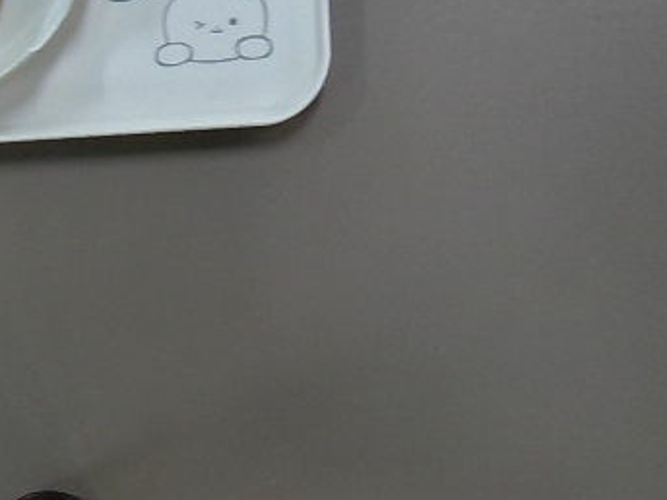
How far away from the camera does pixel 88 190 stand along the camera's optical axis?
1.491 feet

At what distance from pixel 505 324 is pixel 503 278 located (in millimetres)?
22

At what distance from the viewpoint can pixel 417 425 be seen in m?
0.434

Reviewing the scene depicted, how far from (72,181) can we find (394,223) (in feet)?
0.546

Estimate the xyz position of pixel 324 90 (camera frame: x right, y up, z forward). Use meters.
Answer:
(-0.005, 0.079, 0.450)

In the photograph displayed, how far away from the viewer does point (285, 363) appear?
0.440 m

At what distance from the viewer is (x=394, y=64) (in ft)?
1.472

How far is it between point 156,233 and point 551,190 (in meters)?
0.194

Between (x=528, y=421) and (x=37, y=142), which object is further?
(x=37, y=142)

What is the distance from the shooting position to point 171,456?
440 millimetres

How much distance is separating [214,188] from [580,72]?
185 mm

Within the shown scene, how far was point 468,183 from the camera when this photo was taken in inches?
17.38

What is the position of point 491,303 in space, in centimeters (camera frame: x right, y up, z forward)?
(7.5, -2.6, 43.6)

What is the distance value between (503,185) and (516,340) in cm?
7.4

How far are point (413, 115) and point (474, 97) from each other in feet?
0.097

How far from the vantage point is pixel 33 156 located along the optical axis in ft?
1.502

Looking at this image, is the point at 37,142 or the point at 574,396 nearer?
the point at 574,396

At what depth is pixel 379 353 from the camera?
1.436 ft

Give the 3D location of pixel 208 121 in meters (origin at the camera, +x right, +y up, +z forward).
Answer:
(-0.063, 0.065, 0.448)

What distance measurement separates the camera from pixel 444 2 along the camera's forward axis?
0.450m
